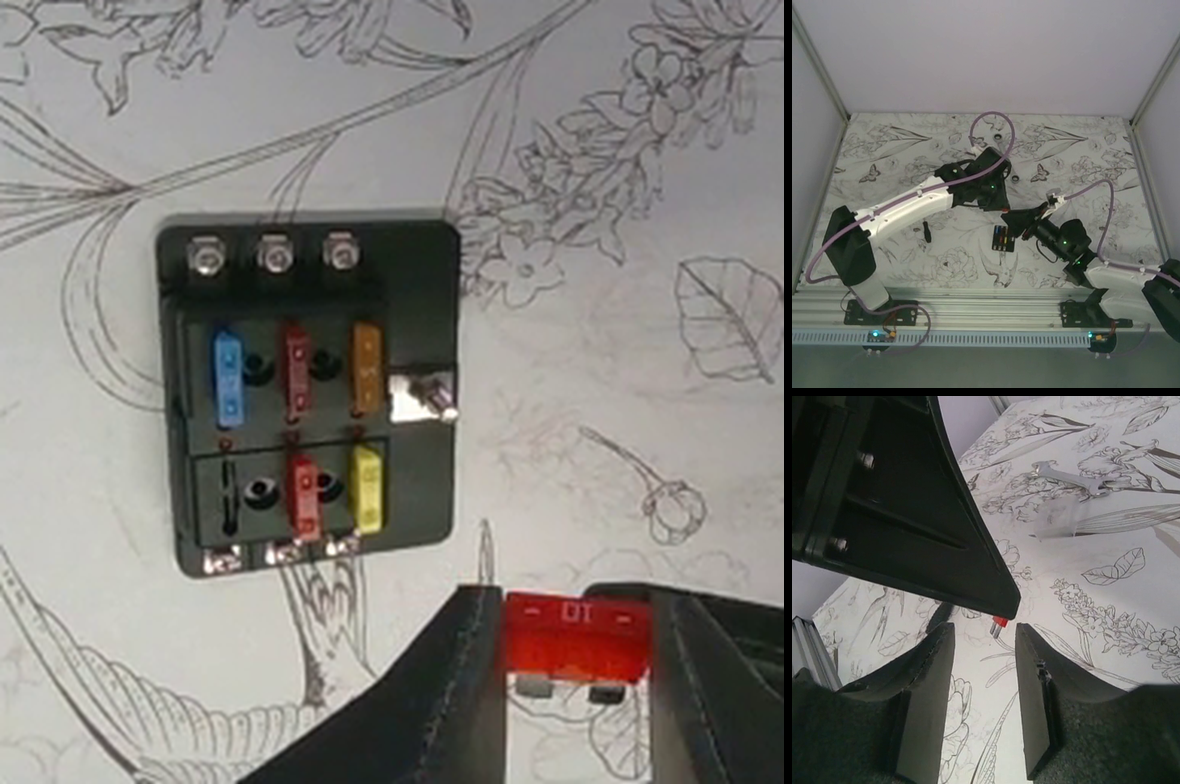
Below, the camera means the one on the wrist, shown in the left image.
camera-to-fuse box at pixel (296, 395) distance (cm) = 27.0
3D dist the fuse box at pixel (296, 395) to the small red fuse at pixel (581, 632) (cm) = 13.5
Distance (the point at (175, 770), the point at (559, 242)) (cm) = 17.2
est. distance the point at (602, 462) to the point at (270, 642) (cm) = 10.3
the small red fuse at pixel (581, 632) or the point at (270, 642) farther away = point at (270, 642)
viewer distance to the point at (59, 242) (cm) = 27.3
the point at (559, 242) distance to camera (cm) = 30.8
